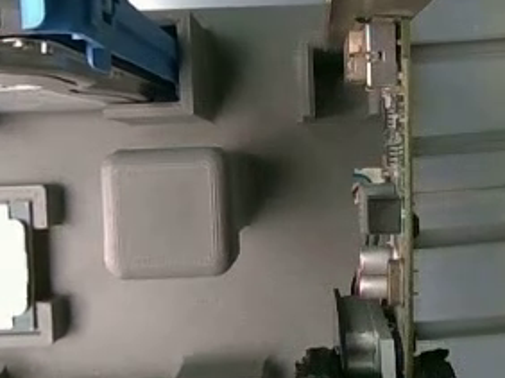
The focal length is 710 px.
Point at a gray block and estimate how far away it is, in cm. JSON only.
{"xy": [167, 217], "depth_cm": 15.7}
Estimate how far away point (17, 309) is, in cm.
28.1
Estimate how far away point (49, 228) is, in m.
0.29
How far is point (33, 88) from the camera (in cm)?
20.0
